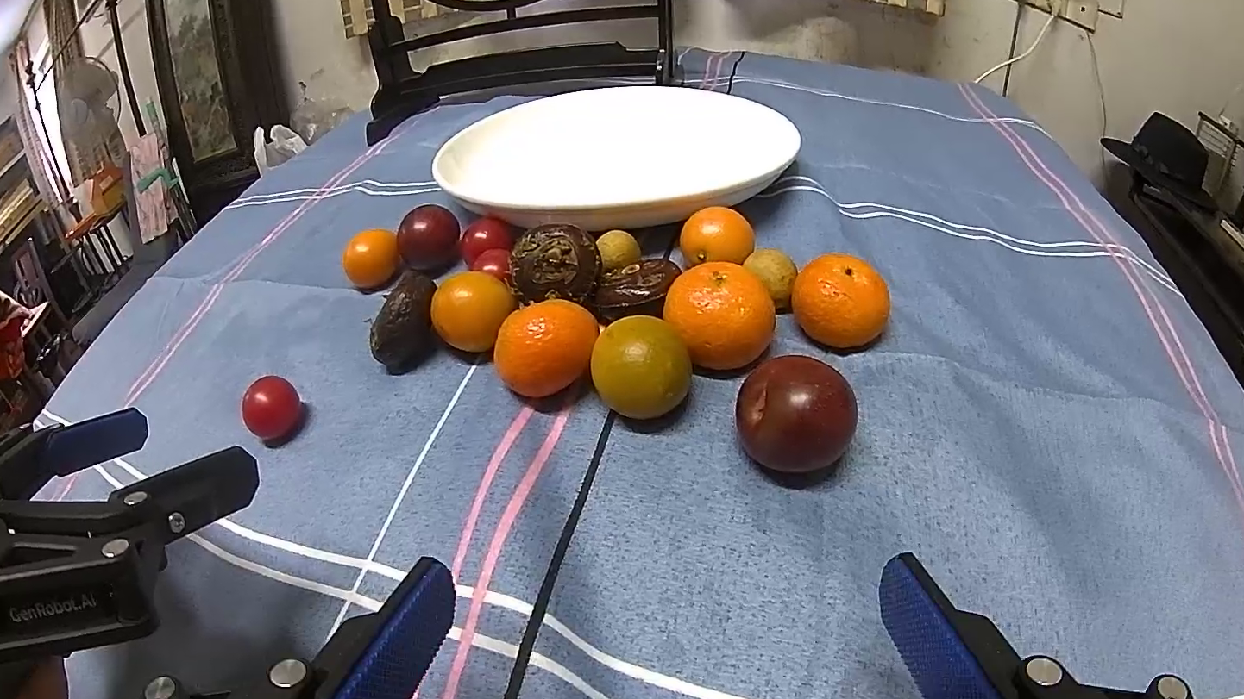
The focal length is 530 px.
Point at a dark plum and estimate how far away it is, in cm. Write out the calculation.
Position in the image: (796, 414)
Edge pixels: (734, 415), (857, 415)
Apparent size = 857 - 734 = 123 px
Real size: about 4.1 cm
Depth = focal length * real size / apparent size = 530 * 4.1 / 123 = 17.7 cm
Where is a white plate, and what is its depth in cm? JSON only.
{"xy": [512, 169], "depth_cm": 36.1}
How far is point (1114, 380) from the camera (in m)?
0.200
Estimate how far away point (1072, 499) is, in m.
0.164
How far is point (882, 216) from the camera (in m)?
0.310
